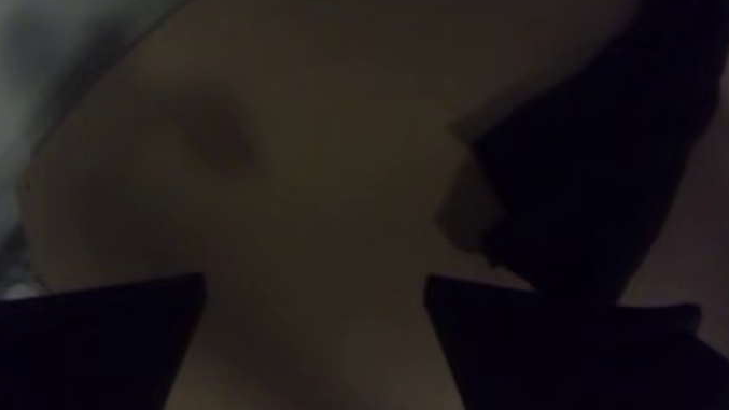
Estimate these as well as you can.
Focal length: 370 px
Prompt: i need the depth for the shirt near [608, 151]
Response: 20.7 cm

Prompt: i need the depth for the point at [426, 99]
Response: 23.1 cm

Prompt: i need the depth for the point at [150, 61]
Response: 26.7 cm

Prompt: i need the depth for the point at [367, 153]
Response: 22.7 cm

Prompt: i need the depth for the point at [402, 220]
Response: 21.5 cm

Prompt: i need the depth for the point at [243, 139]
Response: 23.8 cm

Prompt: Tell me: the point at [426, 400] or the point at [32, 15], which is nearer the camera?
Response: The point at [426, 400]

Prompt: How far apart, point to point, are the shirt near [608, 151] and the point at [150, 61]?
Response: 36.4 cm

